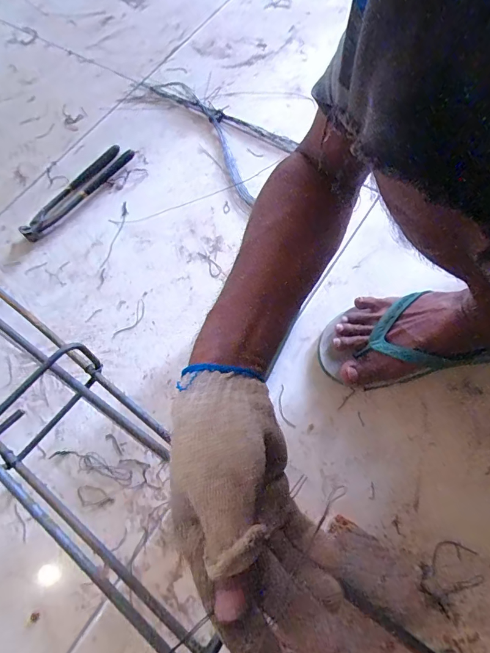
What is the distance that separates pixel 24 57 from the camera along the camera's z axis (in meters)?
0.670

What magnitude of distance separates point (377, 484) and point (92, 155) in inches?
25.00

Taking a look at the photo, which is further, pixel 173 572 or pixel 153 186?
pixel 153 186

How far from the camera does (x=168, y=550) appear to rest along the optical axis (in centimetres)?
43.1

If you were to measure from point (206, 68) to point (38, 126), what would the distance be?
324 millimetres

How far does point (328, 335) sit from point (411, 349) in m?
0.101

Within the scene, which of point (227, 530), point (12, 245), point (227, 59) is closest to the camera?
point (227, 530)

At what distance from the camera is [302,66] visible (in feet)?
2.422

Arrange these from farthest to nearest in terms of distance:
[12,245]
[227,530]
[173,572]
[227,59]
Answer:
[227,59] > [12,245] > [173,572] > [227,530]

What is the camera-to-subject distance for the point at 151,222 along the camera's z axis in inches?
23.24

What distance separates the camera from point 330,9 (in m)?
0.792

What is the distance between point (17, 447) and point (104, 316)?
194mm

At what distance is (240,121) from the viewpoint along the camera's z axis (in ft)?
2.225

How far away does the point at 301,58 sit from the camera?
74.5 centimetres

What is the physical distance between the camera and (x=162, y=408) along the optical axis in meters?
0.492

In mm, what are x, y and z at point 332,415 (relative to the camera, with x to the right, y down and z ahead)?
(109, 111, 480)

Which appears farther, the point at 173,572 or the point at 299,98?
the point at 299,98

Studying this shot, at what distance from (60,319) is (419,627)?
551mm

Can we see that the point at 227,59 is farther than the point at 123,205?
Yes

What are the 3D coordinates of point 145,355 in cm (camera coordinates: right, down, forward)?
(-13.3, 3.9, 51.5)

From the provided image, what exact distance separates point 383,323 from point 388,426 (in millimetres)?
127

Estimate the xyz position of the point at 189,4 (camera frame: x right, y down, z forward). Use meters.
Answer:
(-0.112, -0.652, 0.781)

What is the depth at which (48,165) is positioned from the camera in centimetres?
61.5
